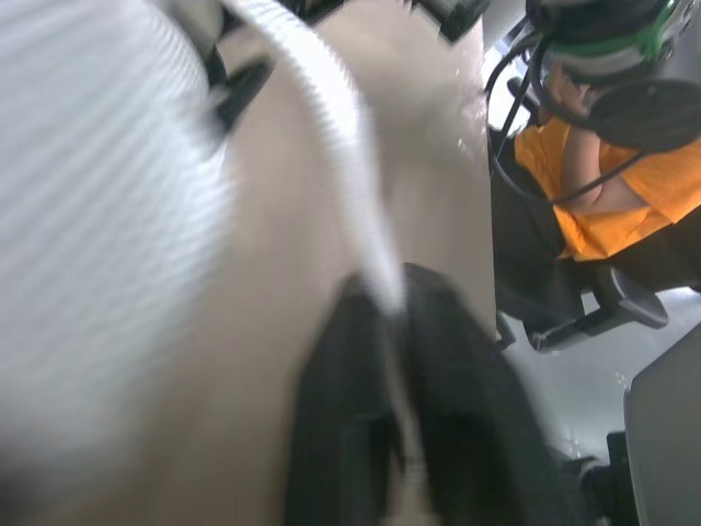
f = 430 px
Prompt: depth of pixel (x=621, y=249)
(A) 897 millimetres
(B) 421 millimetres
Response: A

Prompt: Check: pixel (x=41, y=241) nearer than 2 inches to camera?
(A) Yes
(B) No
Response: B

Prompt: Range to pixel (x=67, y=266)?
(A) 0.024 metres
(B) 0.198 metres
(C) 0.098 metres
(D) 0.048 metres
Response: C

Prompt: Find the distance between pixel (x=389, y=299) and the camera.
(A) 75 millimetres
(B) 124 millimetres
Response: A

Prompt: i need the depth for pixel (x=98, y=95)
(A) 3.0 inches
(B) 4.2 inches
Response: B

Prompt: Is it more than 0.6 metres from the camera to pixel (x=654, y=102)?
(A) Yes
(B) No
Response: B

